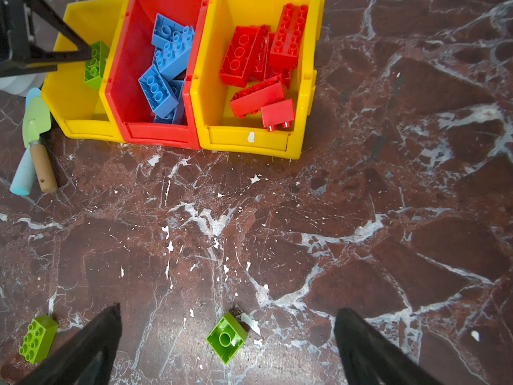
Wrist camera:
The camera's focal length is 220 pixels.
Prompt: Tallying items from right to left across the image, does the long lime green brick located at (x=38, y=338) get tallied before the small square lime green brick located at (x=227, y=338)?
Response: no

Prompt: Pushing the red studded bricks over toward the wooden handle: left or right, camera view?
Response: left

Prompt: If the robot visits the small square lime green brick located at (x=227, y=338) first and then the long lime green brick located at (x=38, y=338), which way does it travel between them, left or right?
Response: left

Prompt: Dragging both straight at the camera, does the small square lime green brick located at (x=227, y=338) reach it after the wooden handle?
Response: no

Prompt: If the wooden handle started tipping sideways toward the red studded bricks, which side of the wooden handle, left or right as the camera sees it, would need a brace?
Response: right

